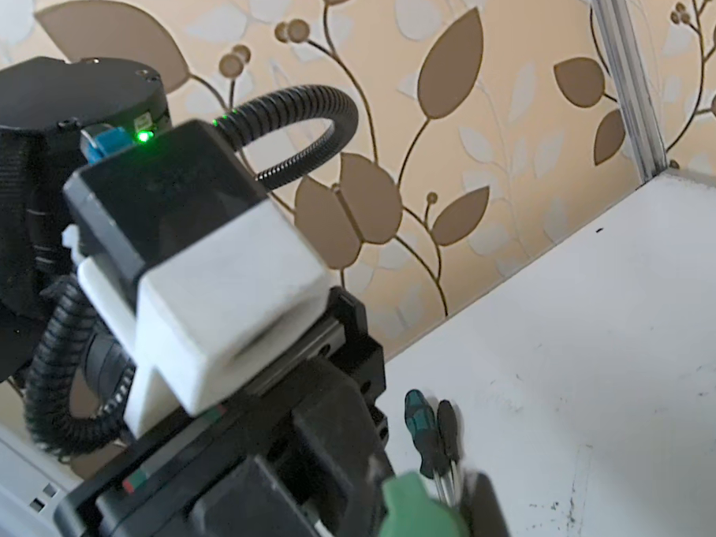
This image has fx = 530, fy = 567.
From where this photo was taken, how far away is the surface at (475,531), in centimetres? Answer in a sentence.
The surface at (475,531) sits 8.0 cm from the camera.

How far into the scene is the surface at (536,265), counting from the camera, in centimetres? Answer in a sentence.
From the viewpoint of this photo, the surface at (536,265) is 73.5 cm away.

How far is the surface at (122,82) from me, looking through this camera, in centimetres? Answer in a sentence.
The surface at (122,82) appears at a camera distance of 19.6 cm.

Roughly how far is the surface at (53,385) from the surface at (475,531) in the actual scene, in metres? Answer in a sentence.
The surface at (53,385) and the surface at (475,531) sit about 0.122 m from each other.

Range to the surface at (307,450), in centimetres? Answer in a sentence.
From where the picture was taken, the surface at (307,450) is about 16.3 cm away.

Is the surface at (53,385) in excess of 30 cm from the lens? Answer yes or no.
No.

